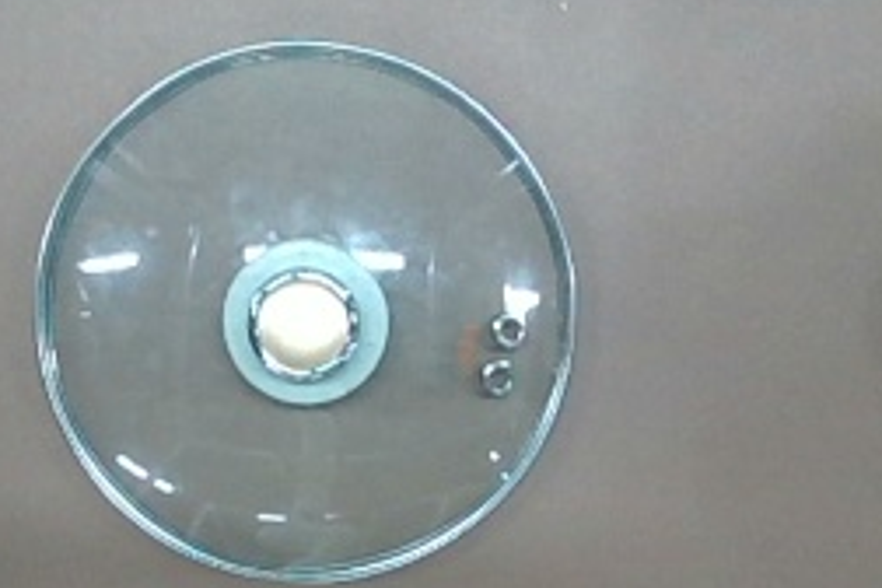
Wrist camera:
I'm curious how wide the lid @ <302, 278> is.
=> 23.7 centimetres
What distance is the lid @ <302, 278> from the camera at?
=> 55.4 centimetres
